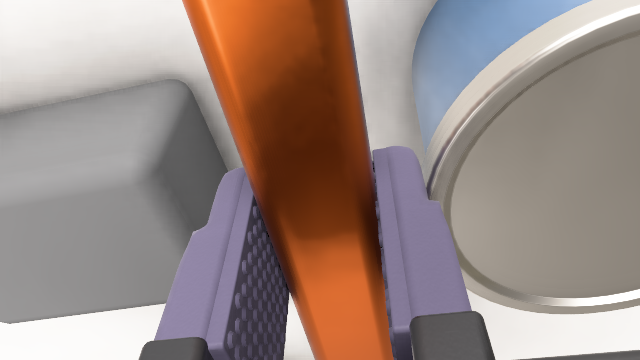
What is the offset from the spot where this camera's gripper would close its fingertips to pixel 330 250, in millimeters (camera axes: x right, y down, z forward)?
(0, 8, -16)

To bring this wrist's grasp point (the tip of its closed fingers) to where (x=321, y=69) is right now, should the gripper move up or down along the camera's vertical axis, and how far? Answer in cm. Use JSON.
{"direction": "up", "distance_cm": 2.8}

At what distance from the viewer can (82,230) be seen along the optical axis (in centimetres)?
15.7

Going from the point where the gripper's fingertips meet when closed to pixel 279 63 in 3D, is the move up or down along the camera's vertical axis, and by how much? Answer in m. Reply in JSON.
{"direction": "up", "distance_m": 0.029}

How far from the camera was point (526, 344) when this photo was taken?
30.2 cm

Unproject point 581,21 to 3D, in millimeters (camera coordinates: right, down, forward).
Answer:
(51, -31, 93)

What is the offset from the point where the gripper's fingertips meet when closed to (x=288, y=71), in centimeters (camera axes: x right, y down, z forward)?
(-0.8, -2.8, -4.6)

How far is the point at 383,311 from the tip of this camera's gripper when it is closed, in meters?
0.032

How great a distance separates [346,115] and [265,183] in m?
0.024

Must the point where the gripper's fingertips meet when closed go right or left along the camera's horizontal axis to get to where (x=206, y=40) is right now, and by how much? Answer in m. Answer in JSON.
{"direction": "left", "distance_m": 0.022}

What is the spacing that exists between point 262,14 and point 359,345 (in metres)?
0.101

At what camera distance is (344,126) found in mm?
93

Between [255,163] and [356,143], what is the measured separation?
2.1 centimetres

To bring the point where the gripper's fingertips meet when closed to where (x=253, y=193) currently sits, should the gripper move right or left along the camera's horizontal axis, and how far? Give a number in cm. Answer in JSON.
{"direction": "left", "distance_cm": 1.7}

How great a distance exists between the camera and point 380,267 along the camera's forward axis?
0.122 metres

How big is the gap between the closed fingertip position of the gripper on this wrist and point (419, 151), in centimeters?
9.0

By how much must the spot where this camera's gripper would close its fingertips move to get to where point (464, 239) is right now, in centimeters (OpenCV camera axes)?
(3.8, 0.8, 0.0)

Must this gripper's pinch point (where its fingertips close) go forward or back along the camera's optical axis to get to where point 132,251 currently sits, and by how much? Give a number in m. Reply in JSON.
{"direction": "forward", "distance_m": 0.032}

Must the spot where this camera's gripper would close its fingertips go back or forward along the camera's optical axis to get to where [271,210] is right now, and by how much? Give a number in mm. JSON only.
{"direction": "back", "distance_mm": 23}

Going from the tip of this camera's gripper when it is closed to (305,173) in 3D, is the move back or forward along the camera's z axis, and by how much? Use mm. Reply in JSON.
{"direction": "back", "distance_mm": 31}
